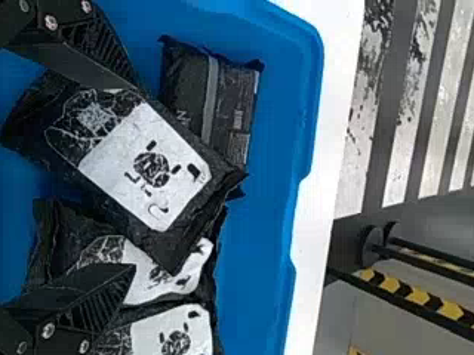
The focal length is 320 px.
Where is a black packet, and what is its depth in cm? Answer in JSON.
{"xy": [104, 136], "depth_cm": 18.6}
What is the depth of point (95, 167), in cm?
18.4
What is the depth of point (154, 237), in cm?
20.7
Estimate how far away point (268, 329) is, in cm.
29.5
